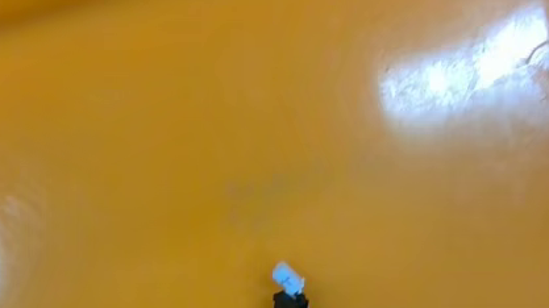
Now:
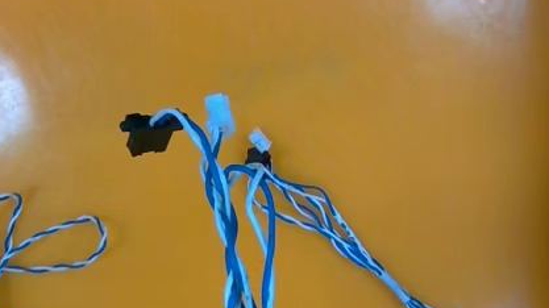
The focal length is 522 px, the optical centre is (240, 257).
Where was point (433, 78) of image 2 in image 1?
[509, 176]
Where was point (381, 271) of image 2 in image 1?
out of view
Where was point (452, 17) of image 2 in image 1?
[521, 100]
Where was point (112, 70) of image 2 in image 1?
[77, 197]
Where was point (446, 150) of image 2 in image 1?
[541, 268]
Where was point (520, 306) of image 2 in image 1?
out of view
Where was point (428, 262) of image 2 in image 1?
out of view
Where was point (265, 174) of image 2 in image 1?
out of view
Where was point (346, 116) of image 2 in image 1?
[403, 234]
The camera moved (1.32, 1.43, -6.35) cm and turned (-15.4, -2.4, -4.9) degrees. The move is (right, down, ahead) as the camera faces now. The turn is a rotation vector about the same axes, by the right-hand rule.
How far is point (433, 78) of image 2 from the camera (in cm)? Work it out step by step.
Same point in image 1: (509, 176)
Lens distortion: small
Corrected for the turn = (509, 176) rotated by (15.4, 2.4, 4.9) degrees = (573, 46)
Disparity in x = 573 - 433 = 140 px
Pixels from centre = 573 - 240 = 333 px
Depth = (focal length * move right - pixels from centre * move ahead) / disparity = (522 * 1.32 - 333 * (-6.35)) / 140 = (689.04 - (-2114.55)) / 140 = 2803.59 / 140 = 20.0 cm
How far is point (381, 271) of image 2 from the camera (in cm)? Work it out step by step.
Same point in image 1: out of view, so can't triangulate
Depth by eye: about 22.2 cm
